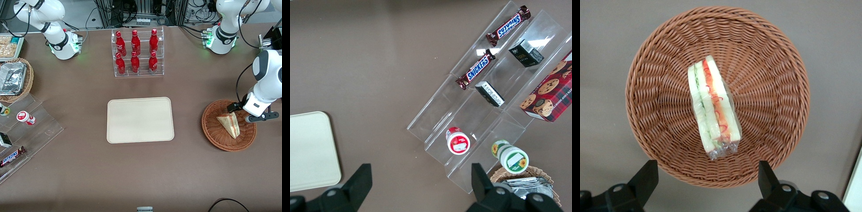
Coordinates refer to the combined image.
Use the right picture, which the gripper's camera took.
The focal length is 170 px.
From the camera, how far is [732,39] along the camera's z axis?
286 mm

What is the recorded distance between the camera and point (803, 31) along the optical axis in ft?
0.98

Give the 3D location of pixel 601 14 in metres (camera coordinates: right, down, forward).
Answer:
(-0.208, -0.161, 0.294)

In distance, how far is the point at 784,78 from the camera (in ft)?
0.92

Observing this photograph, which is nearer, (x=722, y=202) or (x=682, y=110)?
(x=682, y=110)

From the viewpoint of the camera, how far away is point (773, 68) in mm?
292

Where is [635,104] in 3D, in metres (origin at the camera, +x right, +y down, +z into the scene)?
(-0.141, -0.007, 0.276)

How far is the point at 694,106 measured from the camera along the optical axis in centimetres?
23.4

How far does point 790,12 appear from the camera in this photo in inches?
11.50

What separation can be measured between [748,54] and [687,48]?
0.346 ft

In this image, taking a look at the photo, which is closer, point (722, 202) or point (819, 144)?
point (819, 144)

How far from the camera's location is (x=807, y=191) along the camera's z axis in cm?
36.4

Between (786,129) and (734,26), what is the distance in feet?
0.61

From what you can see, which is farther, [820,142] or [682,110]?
[820,142]

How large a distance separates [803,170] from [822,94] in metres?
0.16

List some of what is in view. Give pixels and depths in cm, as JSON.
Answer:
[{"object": "sandwich", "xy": [713, 111], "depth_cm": 21.8}]

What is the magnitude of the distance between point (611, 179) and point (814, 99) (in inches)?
17.48

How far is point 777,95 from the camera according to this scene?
30.8 centimetres
